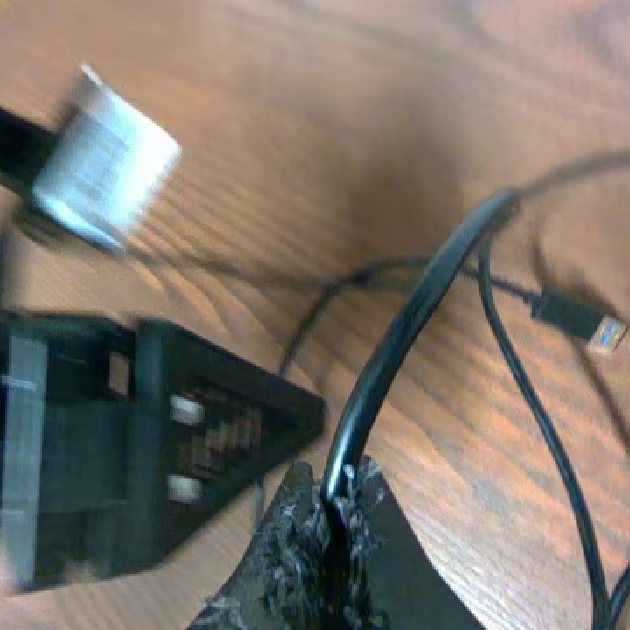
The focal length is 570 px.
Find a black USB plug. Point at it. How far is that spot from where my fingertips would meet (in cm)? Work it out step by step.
Where the fingertips would meet: pixel (315, 521), depth ≈ 9.5 cm
Black USB plug: pixel (560, 312), depth ≈ 26.3 cm
Ahead = object depth - fingertip depth = 26.3 - 9.5 = 16.8 cm
Right of the fingertips ≈ 11.3 cm
Down from the fingertips ≈ -3.5 cm
Total distance = √(ahead² + right² + down²) = √(16.8² + 11.3² + (-3.5)²) = 20.5 cm
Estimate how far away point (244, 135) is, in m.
0.389
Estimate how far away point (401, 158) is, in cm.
32.9
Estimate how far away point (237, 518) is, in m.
0.292
